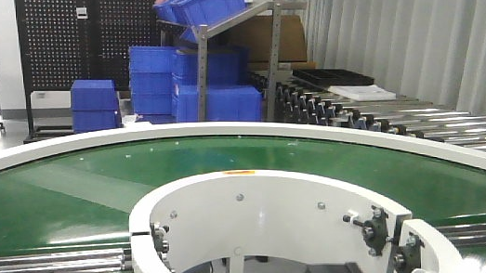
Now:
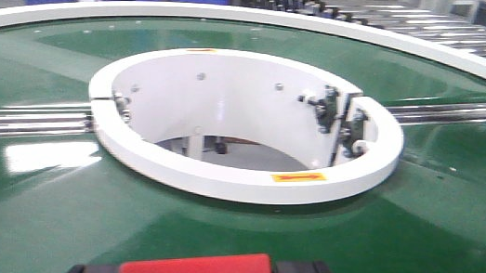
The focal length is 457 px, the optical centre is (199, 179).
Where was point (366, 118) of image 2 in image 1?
[422, 244]
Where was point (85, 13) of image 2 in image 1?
[126, 138]
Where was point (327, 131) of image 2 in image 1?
[378, 254]
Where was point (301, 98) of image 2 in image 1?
[347, 218]
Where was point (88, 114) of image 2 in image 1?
[127, 249]
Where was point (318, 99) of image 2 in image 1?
[364, 220]
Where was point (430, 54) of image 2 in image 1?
[476, 162]
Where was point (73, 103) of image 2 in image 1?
[113, 235]
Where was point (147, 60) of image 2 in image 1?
[185, 186]
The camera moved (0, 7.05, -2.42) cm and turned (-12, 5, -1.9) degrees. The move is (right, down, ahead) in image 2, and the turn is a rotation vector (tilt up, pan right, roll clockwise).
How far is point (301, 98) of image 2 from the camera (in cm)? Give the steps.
Match in image 1: (347, 218)
Lens distortion: small
With the camera's turn undone = (347, 218) rotated by (12, -5, 1.9) degrees = (305, 126)
Shift in y = 126 − 98 = 28 px
Pixels from centre = 126 − 179 = -53 px
Depth = (focal length × move down − pixels from centre × move ahead) / shift = (457 × 7.05 − (-53) × (-2.42)) / 28 = (3221.85 − 128.26) / 28 = 3093.59 / 28 = 110.5 cm
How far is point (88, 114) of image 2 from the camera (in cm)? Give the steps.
Match in image 1: (127, 249)
Lens distortion: small
With the camera's turn undone = (127, 249) rotated by (12, -5, 1.9) degrees = (85, 150)
Shift in y = 150 − 114 = 36 px
Pixels from centre = 150 − 179 = -29 px
Depth = (focal length × move down − pixels from centre × move ahead) / shift = (457 × 7.05 − (-29) × (-2.42)) / 36 = (3221.85 − 70.18) / 36 = 3151.67 / 36 = 87.5 cm
